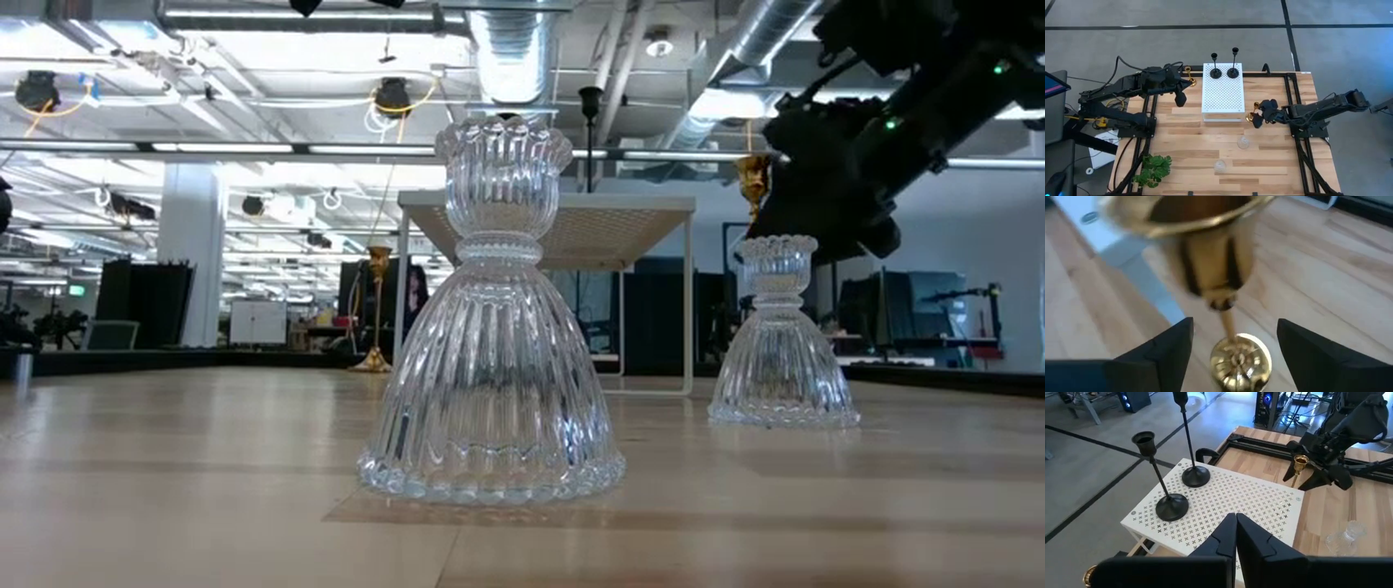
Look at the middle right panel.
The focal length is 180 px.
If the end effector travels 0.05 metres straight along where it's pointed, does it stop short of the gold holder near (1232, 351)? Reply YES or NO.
YES.
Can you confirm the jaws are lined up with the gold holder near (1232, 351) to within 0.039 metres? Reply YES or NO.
NO.
